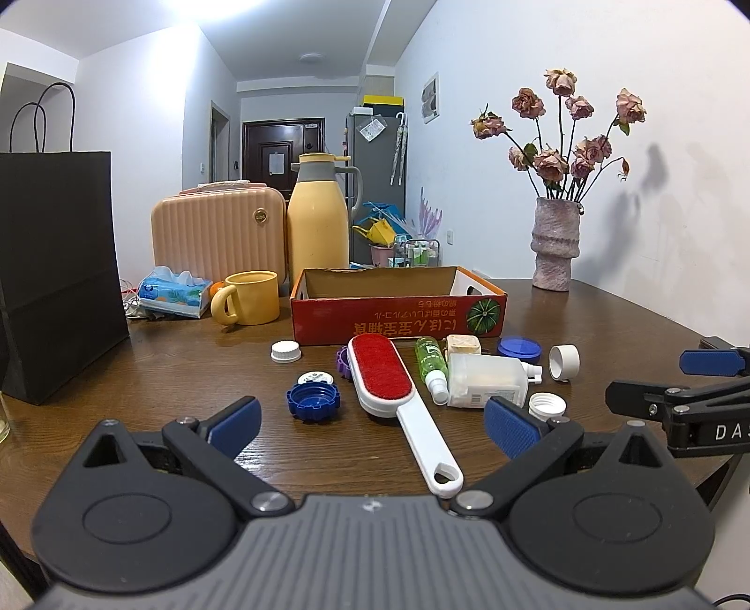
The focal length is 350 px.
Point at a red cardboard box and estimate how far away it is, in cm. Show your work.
Pixel: (337, 306)
Endpoints: (291, 307), (506, 302)
Apparent size = sqrt((506 - 291)^2 + (307 - 302)^2) = 215 px
Real size ≈ 32.4 cm
Distance from the camera = focal length * real size / apparent size = 350 * 32.4 / 215 = 52.7 cm
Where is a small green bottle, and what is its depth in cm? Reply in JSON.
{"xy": [433, 371], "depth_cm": 37.9}
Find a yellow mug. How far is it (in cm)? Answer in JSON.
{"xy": [248, 295], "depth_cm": 56.7}
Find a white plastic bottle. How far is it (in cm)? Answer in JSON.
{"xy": [477, 377], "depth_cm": 34.1}
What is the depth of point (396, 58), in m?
3.067
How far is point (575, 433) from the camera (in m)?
0.083
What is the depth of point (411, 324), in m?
0.513
